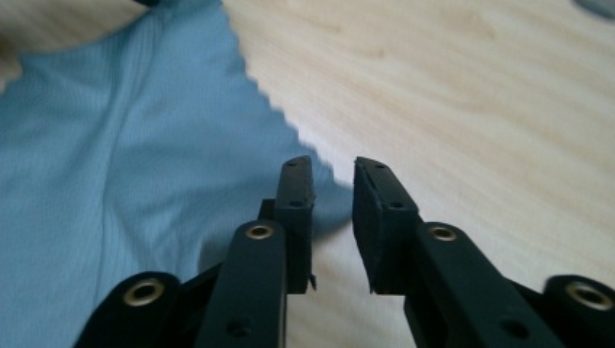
From the camera, how far is the cloth seen at (131, 158)?

about 0.154 m

Can you tell me whether the surface at (557, 52) or the surface at (469, 123) is closer to the camera?

the surface at (469, 123)

From this vantage point, how far off is the surface at (591, 137)?

about 0.168 m

